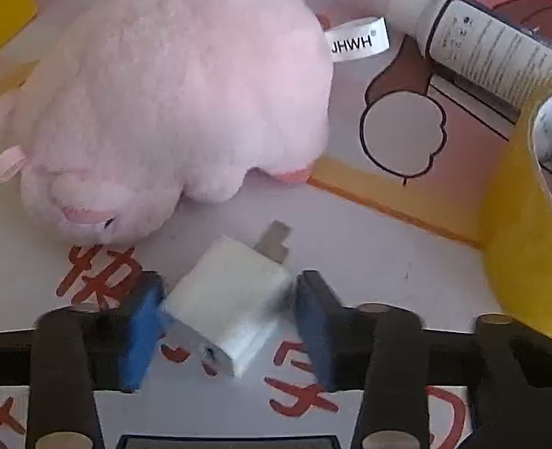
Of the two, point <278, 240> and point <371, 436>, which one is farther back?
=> Point <278, 240>.
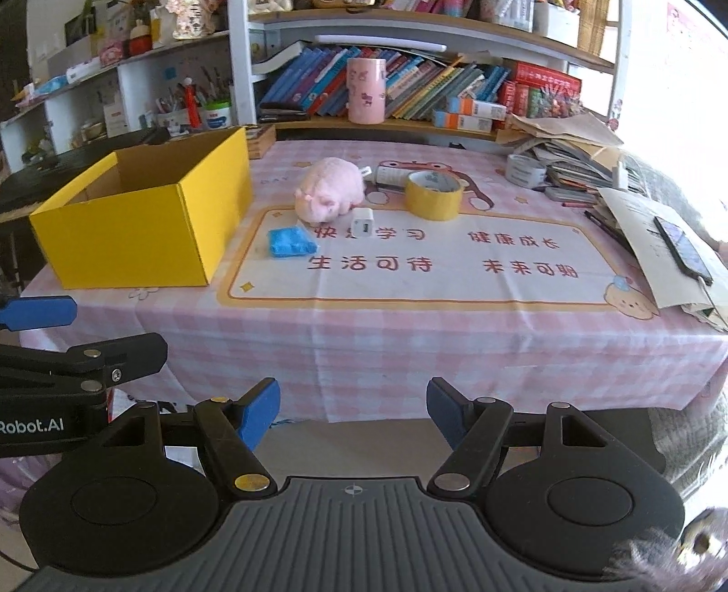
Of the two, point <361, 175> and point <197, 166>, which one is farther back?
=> Point <361, 175>.
